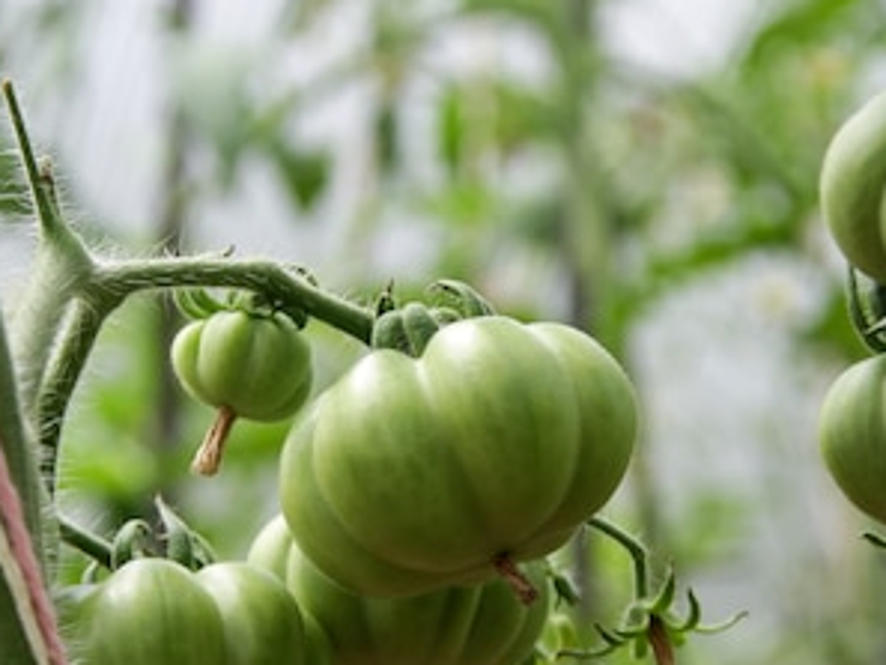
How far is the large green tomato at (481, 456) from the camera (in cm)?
39.1
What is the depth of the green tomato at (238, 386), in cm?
43.6
